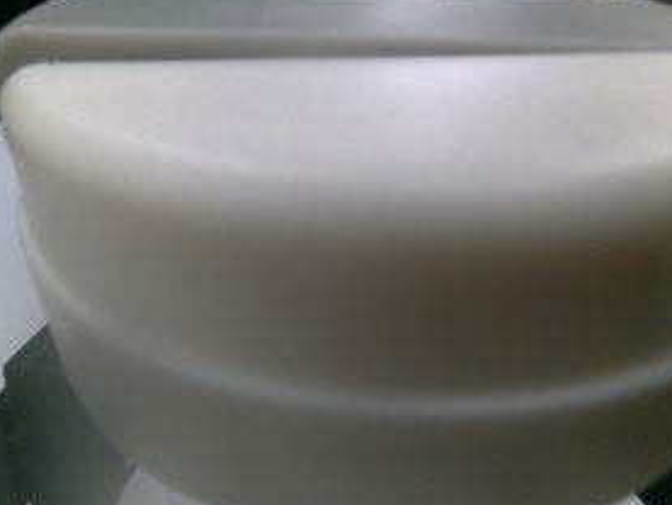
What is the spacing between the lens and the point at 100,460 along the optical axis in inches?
2.84

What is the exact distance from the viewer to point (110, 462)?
0.07 m

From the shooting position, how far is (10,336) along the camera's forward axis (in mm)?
218

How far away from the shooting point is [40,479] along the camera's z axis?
0.07 metres

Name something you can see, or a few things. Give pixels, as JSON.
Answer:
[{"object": "smooth matt white lid", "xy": [401, 270]}]
